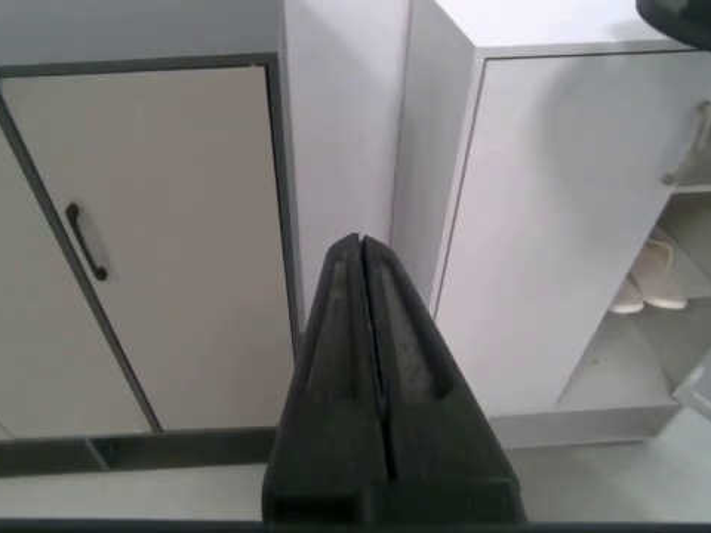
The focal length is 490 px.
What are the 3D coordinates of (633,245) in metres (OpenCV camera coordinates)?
(0.361, -0.028, 0.668)

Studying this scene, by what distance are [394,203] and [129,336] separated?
0.511 m

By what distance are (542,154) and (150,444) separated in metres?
0.850

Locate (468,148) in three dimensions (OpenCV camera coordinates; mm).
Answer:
(120, -126, 537)

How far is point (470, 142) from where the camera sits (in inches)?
20.92

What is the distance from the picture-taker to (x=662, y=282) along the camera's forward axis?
87.7 centimetres

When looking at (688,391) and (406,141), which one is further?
(688,391)

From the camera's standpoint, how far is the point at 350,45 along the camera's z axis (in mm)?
740

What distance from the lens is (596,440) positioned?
3.499 ft

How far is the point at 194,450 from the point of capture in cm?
94.1

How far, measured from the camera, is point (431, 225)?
66.0 centimetres

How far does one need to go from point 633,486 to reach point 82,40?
120.6 cm

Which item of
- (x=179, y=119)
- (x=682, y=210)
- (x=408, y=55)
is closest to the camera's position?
(x=179, y=119)

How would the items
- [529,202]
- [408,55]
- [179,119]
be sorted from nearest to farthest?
[179,119] < [529,202] < [408,55]

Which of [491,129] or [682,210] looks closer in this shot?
[491,129]

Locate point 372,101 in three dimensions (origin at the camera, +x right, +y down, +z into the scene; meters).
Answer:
(0.025, -0.269, 0.805)

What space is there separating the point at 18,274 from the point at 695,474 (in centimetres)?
128.3

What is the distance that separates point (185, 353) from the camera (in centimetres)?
71.9

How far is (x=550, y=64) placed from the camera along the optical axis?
48.3 cm

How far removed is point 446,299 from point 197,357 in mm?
380

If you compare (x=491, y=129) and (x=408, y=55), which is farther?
(x=408, y=55)

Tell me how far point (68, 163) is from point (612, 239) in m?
0.655

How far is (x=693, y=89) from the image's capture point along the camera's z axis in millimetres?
522
